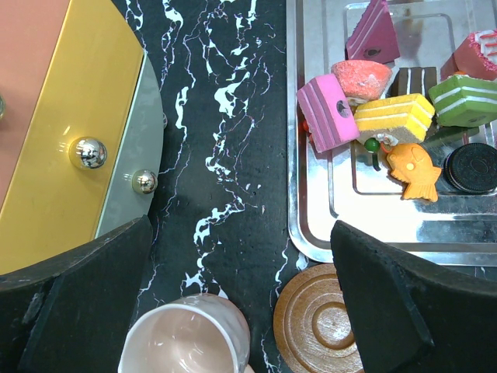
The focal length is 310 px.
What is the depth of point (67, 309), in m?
0.081
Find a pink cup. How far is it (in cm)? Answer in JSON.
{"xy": [197, 333], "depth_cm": 29.0}
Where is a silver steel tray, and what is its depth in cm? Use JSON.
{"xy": [335, 186], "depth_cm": 30.3}
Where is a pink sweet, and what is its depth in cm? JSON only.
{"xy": [321, 99], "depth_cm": 27.4}
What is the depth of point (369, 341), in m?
0.103
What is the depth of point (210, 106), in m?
0.346
